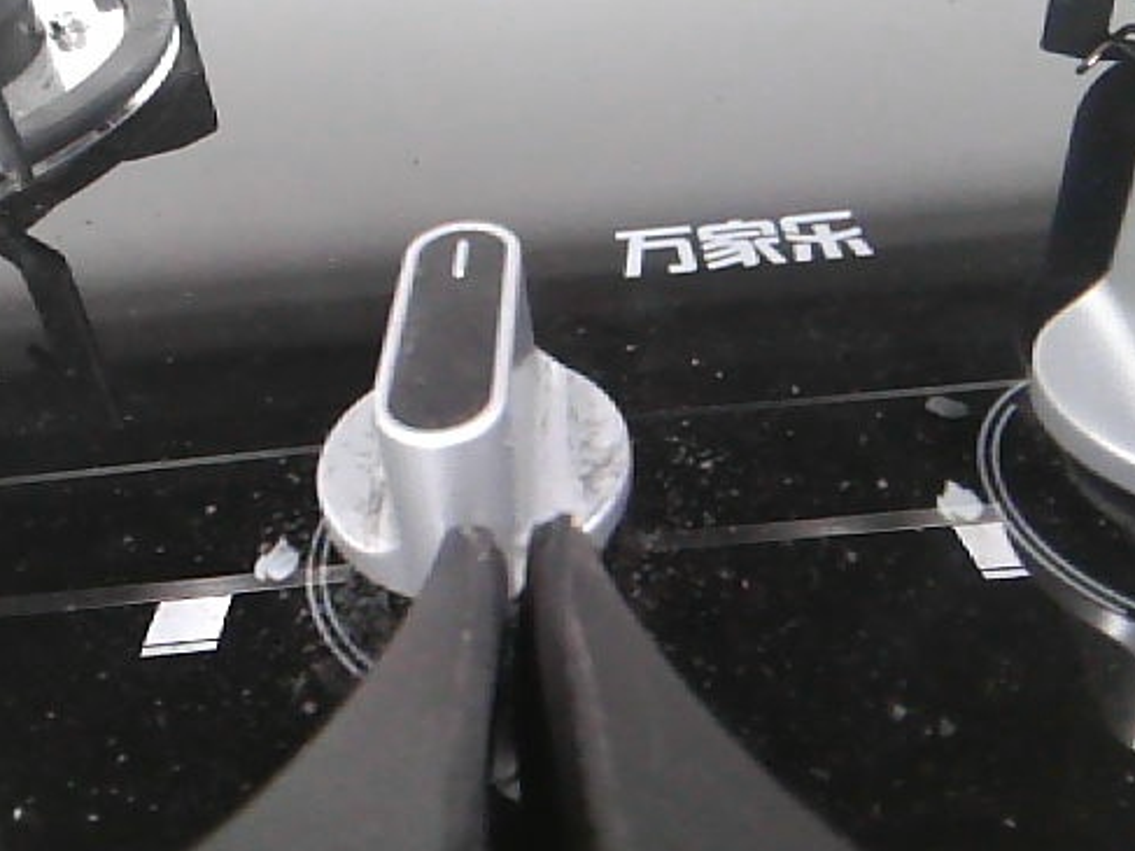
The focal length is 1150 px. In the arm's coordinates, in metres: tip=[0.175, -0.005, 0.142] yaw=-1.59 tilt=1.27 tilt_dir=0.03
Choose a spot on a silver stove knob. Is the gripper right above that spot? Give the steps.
Silver stove knob: at (462, 402)
Going straight down, the gripper lands at: (540, 786)
Gap right in the image ≈ -0.004 m
Gap up in the image ≈ 0.021 m
Image right, in the arm's axes = (cos(yaw), sin(yaw)) = (cos(-1.59), sin(-1.59)) = (-0.019, -1.000)
Image up, in the arm's axes = (-sin(yaw), cos(yaw)) = (1.000, -0.019)
Move = gap right · image right + gap up · image up = -0.004 · (-0.019, -1.000) + 0.021 · (1.000, -0.019) = (0.021, 0.004) m
Goal = tip + move = (0.175, -0.005) + (0.021, 0.004) = (0.196, -0.001) m
Length of the move = √(0.021² + 0.004²) = 0.021 m
Lined up (within 0.02 m)? 0.021 ≥ 0.02, so no
